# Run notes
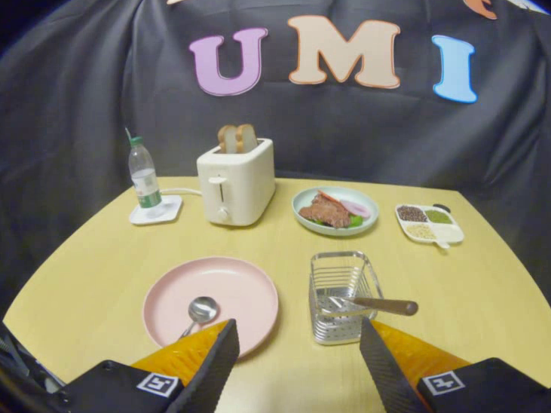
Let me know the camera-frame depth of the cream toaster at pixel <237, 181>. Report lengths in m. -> Approximately 0.480 m.
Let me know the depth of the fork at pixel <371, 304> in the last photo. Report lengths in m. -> 0.204 m or so.
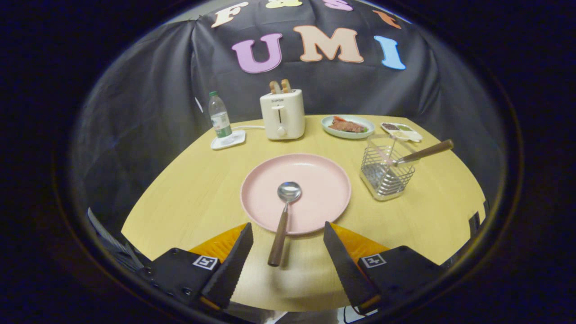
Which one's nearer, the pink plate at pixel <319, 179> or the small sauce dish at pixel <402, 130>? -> The pink plate is closer to the camera.
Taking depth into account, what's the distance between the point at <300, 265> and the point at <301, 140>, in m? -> I'd say 0.419 m.
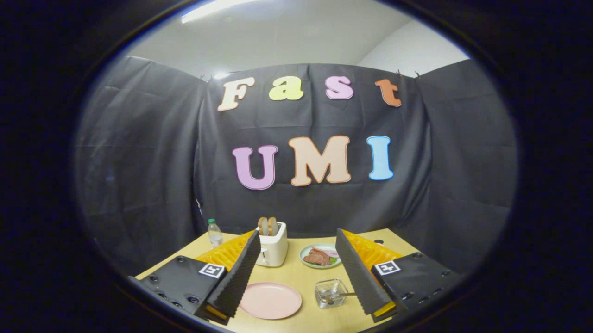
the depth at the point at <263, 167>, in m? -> Roughly 0.885 m.
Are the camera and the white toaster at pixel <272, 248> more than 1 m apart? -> no
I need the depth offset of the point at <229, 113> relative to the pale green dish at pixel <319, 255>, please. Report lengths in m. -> The point at <229, 113> sits 0.345 m further back.
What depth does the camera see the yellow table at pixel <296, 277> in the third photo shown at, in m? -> Around 0.443 m.
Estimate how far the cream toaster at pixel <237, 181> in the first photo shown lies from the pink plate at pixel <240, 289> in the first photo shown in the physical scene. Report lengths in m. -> Around 0.236 m.
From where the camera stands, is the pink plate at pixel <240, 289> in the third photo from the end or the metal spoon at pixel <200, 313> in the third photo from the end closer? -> The metal spoon sits closer.
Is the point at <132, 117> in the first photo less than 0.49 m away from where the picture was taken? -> no
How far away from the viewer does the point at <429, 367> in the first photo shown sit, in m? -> It's roughly 0.067 m from the lens.
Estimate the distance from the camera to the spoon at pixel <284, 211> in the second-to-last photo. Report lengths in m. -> 0.222 m.
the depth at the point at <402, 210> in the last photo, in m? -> The point at <402, 210> in the last photo sits about 0.798 m away.
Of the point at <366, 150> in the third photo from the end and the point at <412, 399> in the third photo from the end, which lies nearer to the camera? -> Looks like the point at <412, 399> in the third photo from the end.
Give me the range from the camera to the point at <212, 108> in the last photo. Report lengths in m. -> 0.905 m or so.
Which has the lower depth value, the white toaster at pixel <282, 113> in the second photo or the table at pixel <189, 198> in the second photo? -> I'd say the table.
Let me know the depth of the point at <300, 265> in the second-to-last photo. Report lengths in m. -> Roughly 0.158 m.
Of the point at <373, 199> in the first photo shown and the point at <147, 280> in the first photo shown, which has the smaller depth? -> The point at <147, 280> in the first photo shown, it seems.
